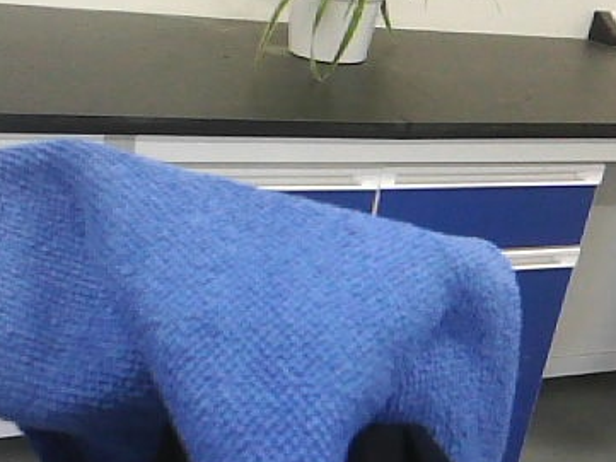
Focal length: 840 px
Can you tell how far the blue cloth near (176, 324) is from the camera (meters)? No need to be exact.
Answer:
It's about 0.10 m away.
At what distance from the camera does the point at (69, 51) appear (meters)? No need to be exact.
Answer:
It's roughly 1.35 m from the lens.
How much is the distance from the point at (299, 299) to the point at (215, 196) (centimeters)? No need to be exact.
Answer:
Roughly 2 cm.
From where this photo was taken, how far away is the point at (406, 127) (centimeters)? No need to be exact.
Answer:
122 cm or so.
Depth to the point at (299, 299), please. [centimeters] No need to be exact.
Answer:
It's 11 cm away.
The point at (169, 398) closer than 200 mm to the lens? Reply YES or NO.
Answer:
YES
